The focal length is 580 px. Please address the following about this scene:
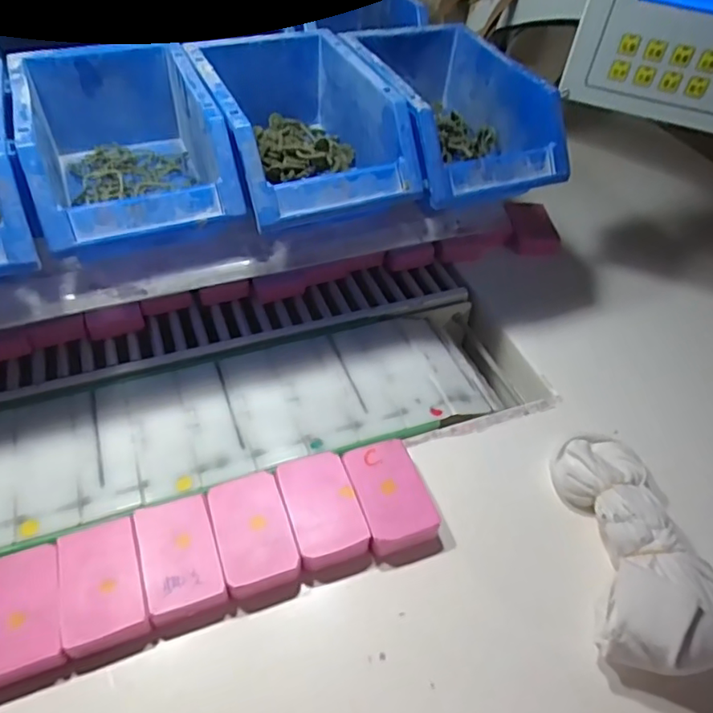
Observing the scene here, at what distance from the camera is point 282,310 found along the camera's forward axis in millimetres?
532

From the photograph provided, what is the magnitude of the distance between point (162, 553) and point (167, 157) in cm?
30.7

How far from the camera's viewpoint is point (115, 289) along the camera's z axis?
379mm

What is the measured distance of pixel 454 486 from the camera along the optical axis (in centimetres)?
41.4

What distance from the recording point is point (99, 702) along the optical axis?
1.027 ft

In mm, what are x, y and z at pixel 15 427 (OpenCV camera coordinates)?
(-246, 51, 420)

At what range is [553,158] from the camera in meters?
0.45

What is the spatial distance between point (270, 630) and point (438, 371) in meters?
0.24

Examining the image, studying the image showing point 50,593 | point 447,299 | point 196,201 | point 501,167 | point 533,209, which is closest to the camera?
point 50,593

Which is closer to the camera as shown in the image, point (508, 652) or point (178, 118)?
point (508, 652)

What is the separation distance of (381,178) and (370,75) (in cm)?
8.7

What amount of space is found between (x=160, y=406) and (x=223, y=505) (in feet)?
0.36

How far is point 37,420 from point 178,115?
267 millimetres

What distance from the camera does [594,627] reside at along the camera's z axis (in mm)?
344

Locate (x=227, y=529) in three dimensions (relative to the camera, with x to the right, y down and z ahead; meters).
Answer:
(-0.080, 0.107, 0.362)

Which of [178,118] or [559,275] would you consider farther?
[559,275]

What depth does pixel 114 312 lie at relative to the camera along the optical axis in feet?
1.59

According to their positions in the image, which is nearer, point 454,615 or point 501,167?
point 454,615

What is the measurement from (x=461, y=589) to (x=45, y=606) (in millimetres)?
243

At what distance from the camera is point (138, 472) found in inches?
15.73

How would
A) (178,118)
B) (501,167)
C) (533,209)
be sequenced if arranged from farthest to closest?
(533,209) → (178,118) → (501,167)

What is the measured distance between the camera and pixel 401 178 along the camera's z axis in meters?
0.41

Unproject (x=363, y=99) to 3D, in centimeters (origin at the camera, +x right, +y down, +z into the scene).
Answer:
(0.5, -19.5, 44.3)
